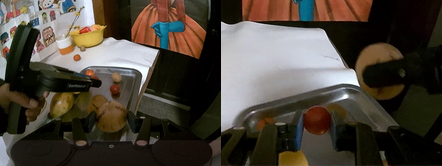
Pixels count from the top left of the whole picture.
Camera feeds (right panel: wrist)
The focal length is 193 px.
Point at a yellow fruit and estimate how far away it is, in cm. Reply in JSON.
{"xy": [294, 160], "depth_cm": 16.4}
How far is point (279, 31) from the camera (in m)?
0.499
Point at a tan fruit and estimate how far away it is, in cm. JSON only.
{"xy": [377, 52], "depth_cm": 15.2}
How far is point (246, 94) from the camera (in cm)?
29.5
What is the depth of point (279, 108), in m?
0.263
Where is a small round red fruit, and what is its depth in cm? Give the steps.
Pixel: (317, 120)
Edges: (317, 105), (317, 135)
Size in pixels = 135 - 105 = 30 px
Real size ≈ 2.2 cm
Depth = focal length · real size / size in pixels = 193 · 2.2 / 30 = 14.2 cm
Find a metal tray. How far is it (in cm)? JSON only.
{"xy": [348, 92], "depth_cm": 30.4}
